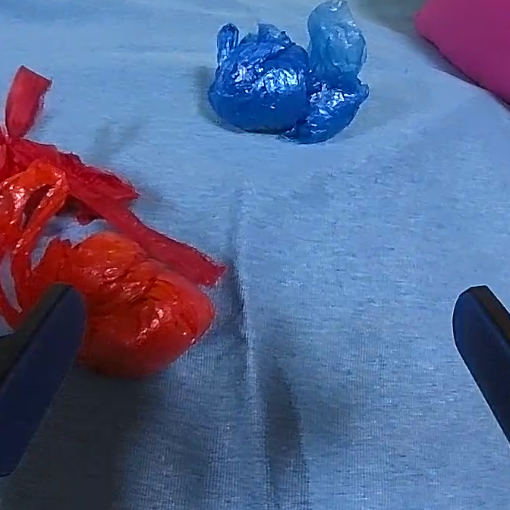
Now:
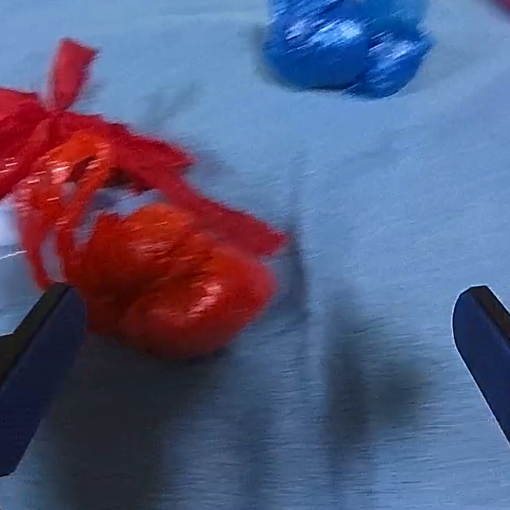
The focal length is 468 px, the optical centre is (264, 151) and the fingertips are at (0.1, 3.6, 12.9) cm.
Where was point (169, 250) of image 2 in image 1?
[119, 276]
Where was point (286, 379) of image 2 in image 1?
[225, 398]
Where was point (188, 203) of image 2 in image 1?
[133, 234]
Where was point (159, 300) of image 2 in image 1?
[108, 322]
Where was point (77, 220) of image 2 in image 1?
[32, 244]
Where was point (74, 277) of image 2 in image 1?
[28, 298]
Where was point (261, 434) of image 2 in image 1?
[202, 448]
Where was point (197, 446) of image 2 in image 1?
[142, 459]
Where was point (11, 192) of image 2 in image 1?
out of view
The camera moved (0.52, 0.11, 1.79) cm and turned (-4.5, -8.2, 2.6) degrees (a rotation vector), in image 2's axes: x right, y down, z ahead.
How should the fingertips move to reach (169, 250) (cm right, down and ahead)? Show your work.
Match in image 1: (119, 276)
Lens distortion: too large to triangulate
Depth ≈ 16.7 cm
Right of the camera ≈ -3.5 cm
Down from the camera ≈ 3.7 cm
From the fingertips = (right, down, depth) − fingertips = (-3.5, 3.7, 16.7) − (0.1, 3.6, 12.9) = (-3.6, 0.1, 3.8) cm
Between the fingers? no
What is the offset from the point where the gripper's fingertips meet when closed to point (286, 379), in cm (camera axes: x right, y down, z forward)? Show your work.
Match in image 1: (225, 398)
Lens distortion: too large to triangulate
Depth ≈ 17.1 cm
Right of the camera ≈ 0.9 cm
Down from the camera ≈ 9.1 cm
From the fingertips = (right, down, depth) − fingertips = (0.9, 9.1, 17.1) − (0.1, 3.6, 12.9) = (0.8, 5.5, 4.2) cm
Between the fingers? no
